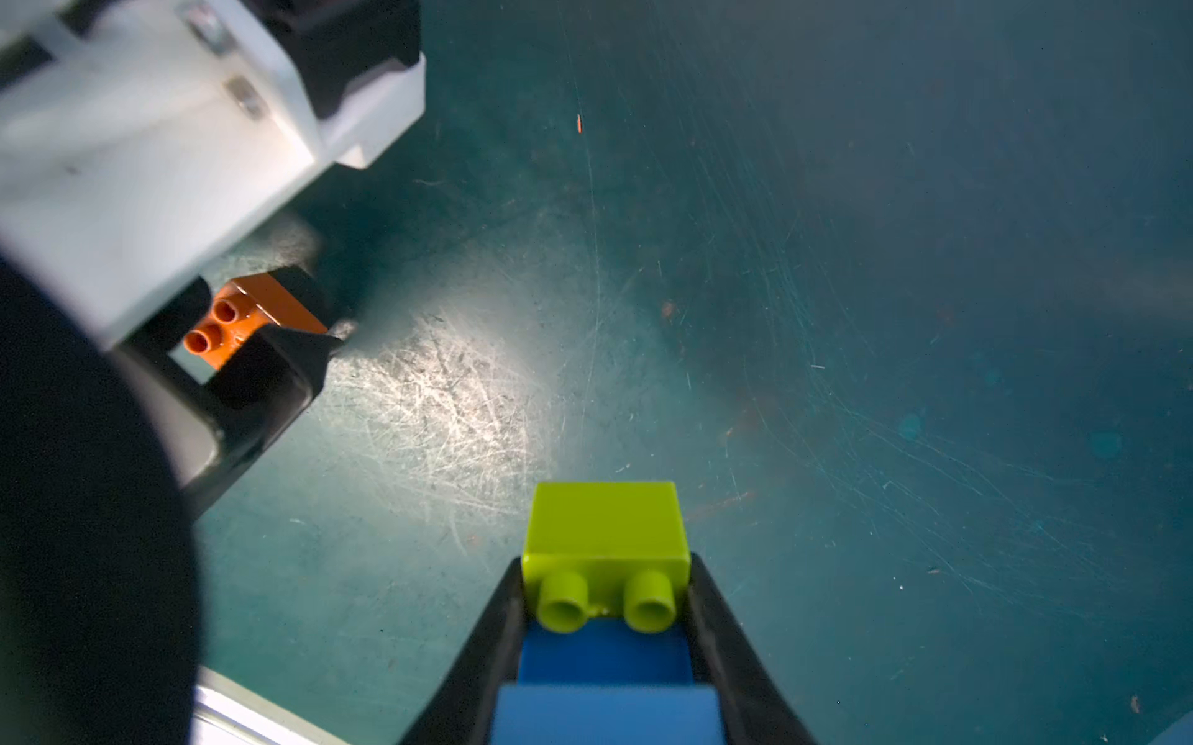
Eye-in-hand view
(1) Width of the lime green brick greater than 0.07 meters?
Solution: no
